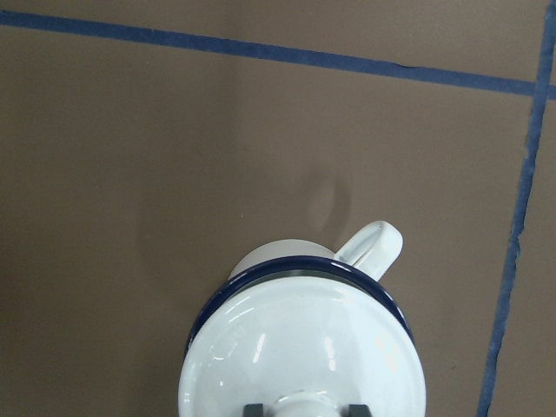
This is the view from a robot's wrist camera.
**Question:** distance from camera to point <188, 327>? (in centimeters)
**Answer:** 29.2 centimeters

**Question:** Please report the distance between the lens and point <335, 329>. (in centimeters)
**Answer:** 15.6 centimeters

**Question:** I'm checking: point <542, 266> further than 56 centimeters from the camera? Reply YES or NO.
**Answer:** NO

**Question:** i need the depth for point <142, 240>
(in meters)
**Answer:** 0.286 meters

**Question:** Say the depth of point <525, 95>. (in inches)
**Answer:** 11.0 inches

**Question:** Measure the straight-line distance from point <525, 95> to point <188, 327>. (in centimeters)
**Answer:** 28.7 centimeters

